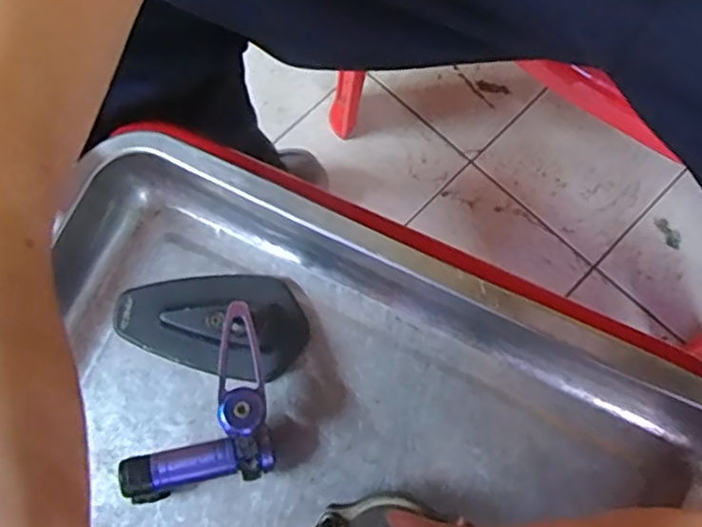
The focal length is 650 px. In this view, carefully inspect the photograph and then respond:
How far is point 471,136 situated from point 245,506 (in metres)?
0.62

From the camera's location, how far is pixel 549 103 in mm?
860

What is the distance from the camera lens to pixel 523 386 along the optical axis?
35.5cm

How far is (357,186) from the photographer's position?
842mm

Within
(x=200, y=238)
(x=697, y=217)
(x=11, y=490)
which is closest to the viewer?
(x=11, y=490)

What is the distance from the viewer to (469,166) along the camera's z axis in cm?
84.0

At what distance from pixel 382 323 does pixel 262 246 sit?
84mm

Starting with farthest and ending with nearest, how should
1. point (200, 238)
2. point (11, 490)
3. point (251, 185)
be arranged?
point (200, 238)
point (251, 185)
point (11, 490)

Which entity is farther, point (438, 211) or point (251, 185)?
point (438, 211)

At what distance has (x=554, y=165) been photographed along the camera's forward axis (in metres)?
0.83

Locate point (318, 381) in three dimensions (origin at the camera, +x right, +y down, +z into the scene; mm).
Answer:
(-18, 66, 366)

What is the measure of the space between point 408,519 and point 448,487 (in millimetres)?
101

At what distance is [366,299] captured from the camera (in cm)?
37.1

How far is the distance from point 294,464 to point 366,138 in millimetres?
579

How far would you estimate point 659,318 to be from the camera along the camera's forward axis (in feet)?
2.54

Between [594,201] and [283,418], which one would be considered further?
[594,201]

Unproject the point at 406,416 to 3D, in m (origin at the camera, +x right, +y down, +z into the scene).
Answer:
(0.030, 0.083, 0.356)

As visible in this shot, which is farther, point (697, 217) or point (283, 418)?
point (697, 217)

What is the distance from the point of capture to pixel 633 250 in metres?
0.80

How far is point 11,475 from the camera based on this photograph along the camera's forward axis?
0.10 metres

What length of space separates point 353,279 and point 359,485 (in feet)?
0.37

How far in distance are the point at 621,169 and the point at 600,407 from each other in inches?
22.21

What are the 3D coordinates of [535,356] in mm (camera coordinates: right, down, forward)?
(99, 50, 353)
